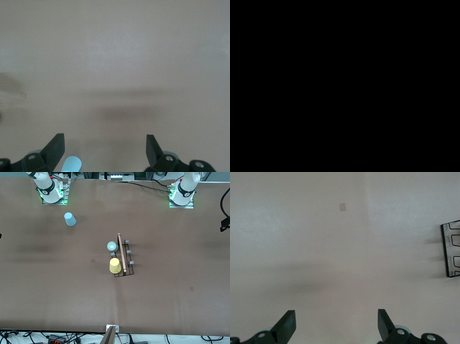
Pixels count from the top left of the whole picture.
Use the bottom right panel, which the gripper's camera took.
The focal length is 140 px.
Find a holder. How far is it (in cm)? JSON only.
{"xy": [451, 249], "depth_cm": 56.8}
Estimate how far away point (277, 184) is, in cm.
52.9
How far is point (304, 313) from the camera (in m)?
0.615
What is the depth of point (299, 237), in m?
0.561
